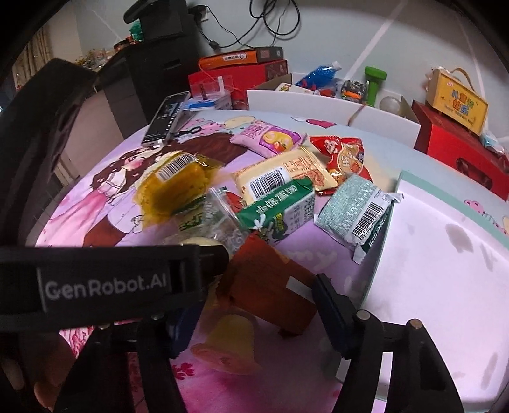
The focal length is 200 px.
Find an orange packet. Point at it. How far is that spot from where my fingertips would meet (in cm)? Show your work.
Where the fingertips would meet: pixel (259, 278), depth ≈ 12.9 cm
Orange packet: pixel (270, 282), depth ≈ 10.5 cm
Forward = object depth - fingertip depth = 10.5 - 12.9 = -2.4 cm
Right of the fingertips ≈ 0.6 cm
Down from the fingertips ≈ -0.4 cm
Total distance = sqrt(forward^2 + right^2 + down^2) = sqrt((-2.4)^2 + 0.6^2 + (-0.4)^2) = 2.5 cm
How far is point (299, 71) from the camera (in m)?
0.543
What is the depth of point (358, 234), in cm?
14.5
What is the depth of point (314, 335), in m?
0.124
